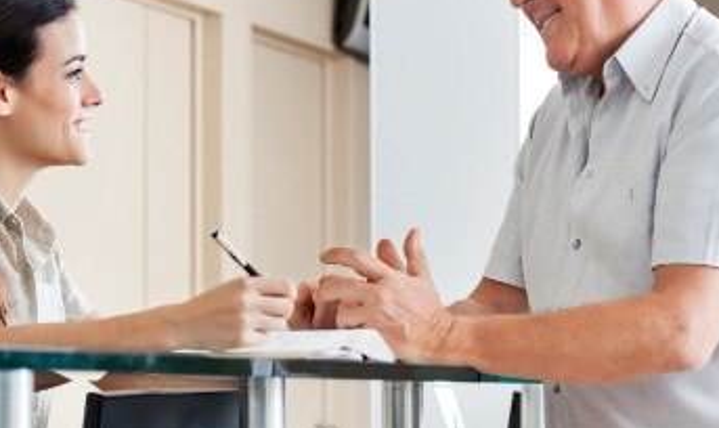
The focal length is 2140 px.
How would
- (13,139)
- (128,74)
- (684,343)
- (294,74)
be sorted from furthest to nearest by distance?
(294,74), (128,74), (13,139), (684,343)

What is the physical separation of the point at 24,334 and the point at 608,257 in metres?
0.73

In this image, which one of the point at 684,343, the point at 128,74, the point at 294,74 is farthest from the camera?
the point at 294,74

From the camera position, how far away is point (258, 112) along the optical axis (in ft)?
25.3

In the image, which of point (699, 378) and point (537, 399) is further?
point (537, 399)

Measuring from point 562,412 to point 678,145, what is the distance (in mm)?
349

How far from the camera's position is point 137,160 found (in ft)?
22.3

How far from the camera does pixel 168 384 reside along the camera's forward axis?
117 inches

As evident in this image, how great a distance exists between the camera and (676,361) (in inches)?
89.0

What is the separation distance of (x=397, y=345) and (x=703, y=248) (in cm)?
36

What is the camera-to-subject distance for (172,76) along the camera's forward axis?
23.1 ft

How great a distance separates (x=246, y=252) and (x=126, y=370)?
555 cm

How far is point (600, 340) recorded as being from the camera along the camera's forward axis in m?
2.26

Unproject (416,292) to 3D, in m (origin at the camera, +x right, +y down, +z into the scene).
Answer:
(0.06, 0.09, 2.44)

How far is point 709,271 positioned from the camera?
7.54ft

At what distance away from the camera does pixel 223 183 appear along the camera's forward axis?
23.7 ft

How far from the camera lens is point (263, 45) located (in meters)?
7.70

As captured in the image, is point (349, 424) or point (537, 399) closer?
point (537, 399)

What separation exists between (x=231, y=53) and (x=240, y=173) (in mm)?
415

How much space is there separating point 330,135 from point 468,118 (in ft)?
11.1

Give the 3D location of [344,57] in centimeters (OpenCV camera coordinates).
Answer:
(-6, -61, 834)

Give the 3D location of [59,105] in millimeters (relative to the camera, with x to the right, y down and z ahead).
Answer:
(-438, -158, 3126)
